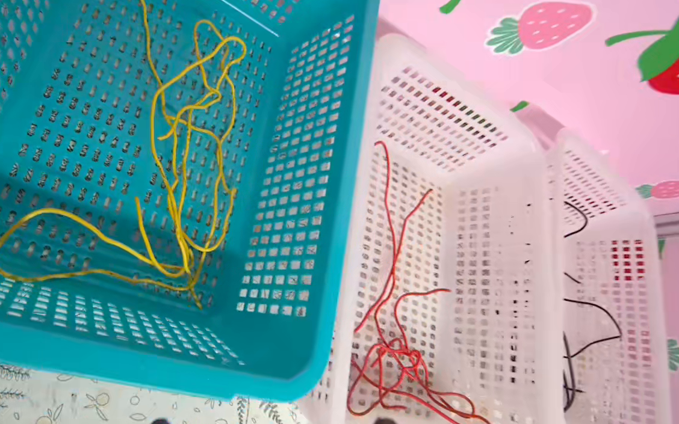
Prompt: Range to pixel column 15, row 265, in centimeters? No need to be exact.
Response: 24

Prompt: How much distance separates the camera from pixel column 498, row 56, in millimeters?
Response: 527

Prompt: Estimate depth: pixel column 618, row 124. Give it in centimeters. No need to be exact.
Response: 62

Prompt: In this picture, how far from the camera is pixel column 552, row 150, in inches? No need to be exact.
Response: 22

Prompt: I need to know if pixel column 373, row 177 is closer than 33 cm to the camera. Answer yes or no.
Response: no

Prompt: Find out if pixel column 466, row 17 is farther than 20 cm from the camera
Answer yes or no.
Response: yes

